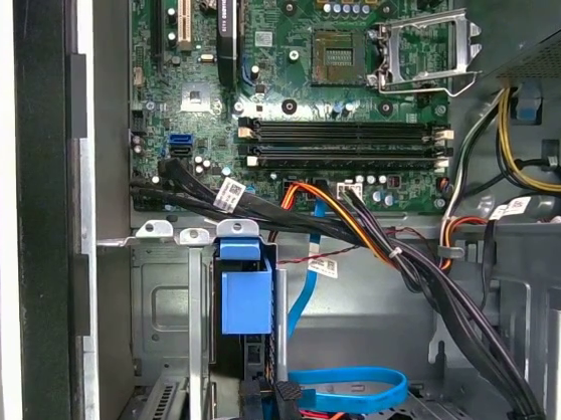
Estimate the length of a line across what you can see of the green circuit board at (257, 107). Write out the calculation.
True size ≈ 24.4 cm
Edge pixels: (131, 107), (447, 107)
Size in the image = 447 - 131 = 316 px
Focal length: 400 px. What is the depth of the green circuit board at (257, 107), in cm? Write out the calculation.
Depth = focal length × true size / size in the image = 400 × 24.4 / 316 = 30.9 cm
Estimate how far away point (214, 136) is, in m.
0.30
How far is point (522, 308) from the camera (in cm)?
23.5
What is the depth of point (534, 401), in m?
0.20
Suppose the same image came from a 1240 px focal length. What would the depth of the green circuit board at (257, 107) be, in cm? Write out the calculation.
Depth = focal length × true size / size in the image = 1240 × 24.4 / 316 = 95.7 cm
